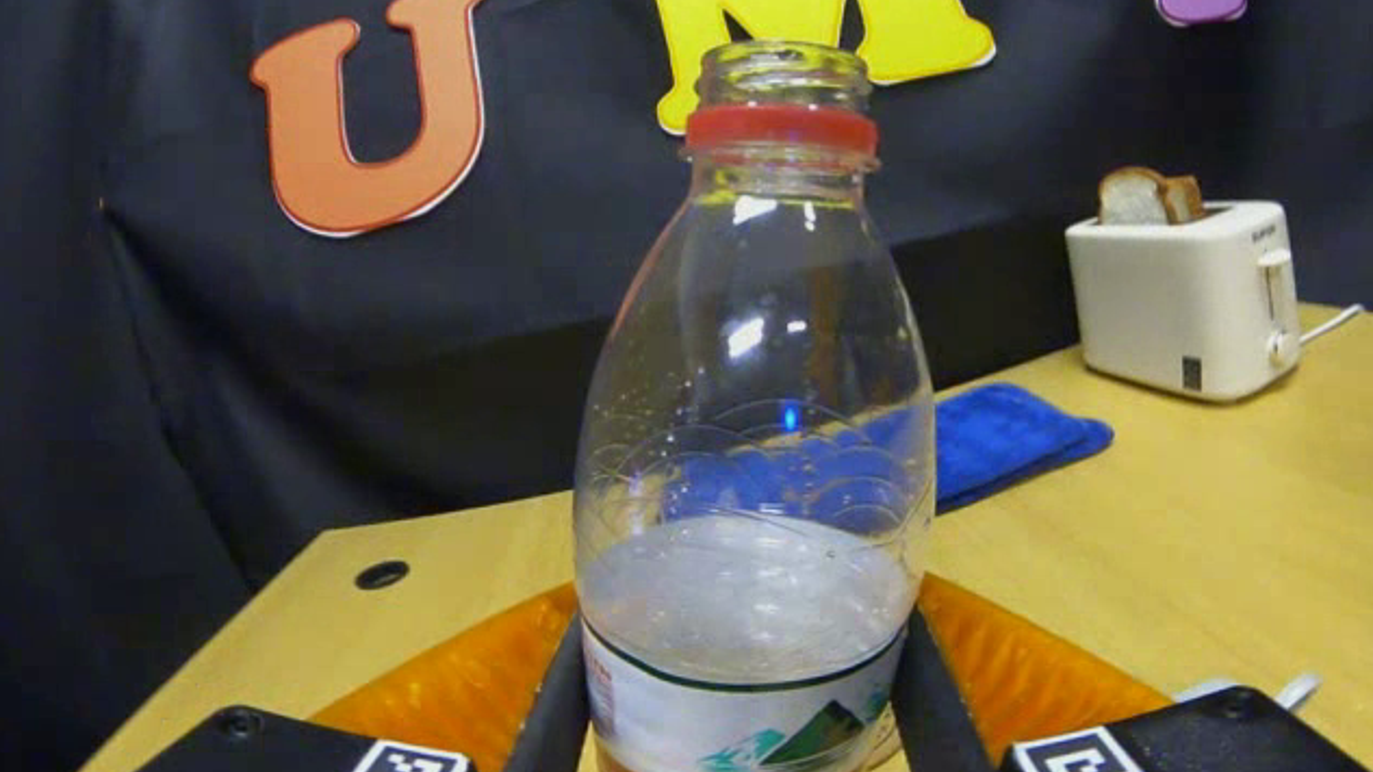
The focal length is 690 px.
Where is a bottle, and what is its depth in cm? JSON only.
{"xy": [755, 439], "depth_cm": 9.0}
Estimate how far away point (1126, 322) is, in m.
0.525
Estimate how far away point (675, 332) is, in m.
0.095
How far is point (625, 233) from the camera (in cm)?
61.3
